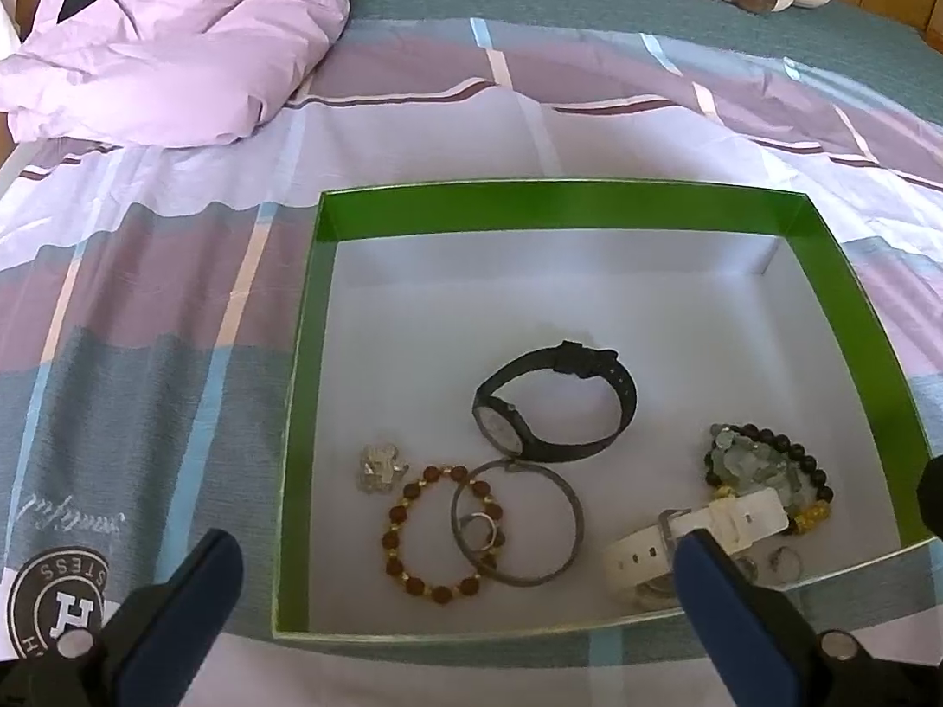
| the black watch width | 0.077 m |
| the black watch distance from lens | 0.241 m |
